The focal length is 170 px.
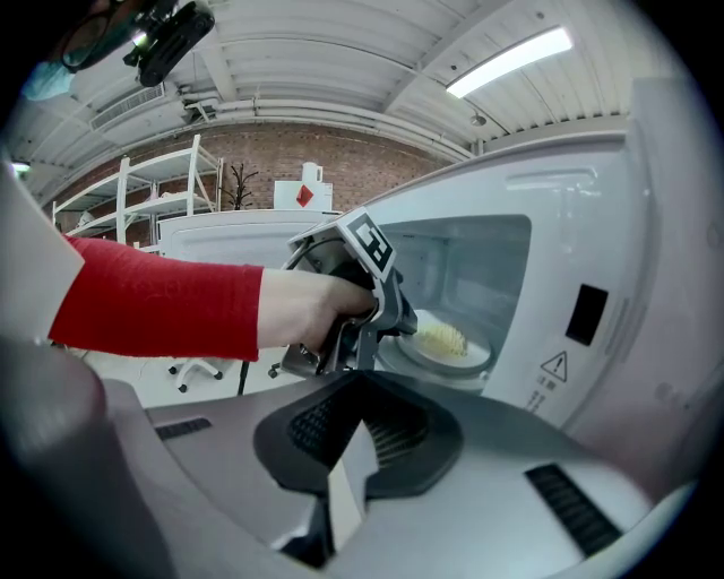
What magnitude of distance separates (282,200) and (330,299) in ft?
4.80

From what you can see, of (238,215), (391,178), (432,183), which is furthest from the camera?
(391,178)

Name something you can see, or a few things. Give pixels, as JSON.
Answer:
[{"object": "control panel", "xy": [587, 314]}, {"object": "plate", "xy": [475, 355]}]

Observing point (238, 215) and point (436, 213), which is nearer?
point (436, 213)

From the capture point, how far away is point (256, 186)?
1595 millimetres

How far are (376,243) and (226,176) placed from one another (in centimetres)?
233.8

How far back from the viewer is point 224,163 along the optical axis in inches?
54.02

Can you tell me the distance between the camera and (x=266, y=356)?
1257 millimetres

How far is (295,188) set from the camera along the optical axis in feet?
4.14

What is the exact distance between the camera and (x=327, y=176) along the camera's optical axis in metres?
1.82

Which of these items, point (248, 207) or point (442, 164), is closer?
point (248, 207)

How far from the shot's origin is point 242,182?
1246 mm

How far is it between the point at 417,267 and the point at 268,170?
6.988 ft

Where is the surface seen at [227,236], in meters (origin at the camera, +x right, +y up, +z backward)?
(-0.207, 0.079, -0.221)

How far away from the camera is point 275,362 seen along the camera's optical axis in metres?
1.21

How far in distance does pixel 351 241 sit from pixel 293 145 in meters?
2.32

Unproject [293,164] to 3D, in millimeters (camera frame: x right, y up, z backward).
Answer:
(-777, 1431, -1655)

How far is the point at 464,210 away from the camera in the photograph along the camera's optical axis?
7.9 cm
